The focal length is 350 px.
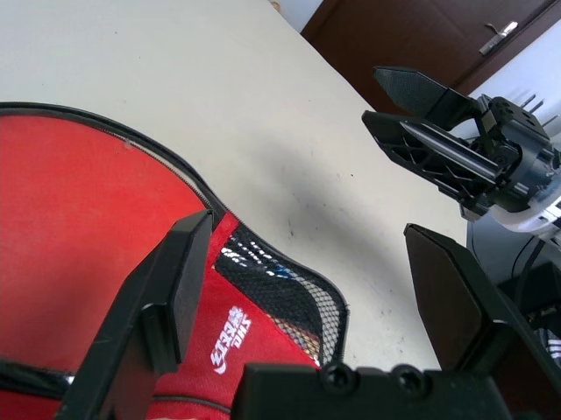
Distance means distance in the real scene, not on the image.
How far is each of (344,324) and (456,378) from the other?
20.9cm

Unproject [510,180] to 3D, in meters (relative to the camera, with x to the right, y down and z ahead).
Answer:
(0.152, -0.022, 0.227)

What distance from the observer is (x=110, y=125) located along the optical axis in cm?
22.4

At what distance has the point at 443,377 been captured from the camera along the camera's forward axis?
0.061 m

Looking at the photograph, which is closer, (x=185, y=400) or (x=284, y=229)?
(x=185, y=400)

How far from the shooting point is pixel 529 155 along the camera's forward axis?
0.724ft

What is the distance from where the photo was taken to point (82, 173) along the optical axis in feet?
0.631

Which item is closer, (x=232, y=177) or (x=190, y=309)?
(x=190, y=309)

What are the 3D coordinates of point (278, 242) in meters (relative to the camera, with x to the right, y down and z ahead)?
(-0.002, 0.024, 0.282)

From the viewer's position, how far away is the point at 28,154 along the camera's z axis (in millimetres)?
180

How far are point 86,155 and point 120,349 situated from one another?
0.552 feet

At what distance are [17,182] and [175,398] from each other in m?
0.130

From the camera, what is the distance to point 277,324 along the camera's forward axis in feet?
0.696

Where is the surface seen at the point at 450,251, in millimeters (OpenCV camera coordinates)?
(48, 11, 98)

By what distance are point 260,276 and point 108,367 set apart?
16.8 centimetres

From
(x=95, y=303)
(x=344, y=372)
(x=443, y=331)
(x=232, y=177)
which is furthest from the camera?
(x=232, y=177)

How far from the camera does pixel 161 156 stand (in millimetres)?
239

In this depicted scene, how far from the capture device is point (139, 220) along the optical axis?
0.646 ft

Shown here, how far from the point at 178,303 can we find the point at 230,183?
0.209 m

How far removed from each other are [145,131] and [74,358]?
6.56 inches

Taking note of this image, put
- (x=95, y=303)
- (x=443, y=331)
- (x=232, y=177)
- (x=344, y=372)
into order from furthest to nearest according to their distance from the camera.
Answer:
1. (x=232, y=177)
2. (x=95, y=303)
3. (x=443, y=331)
4. (x=344, y=372)

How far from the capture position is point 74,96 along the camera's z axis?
0.233 metres

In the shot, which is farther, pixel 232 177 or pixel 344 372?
pixel 232 177
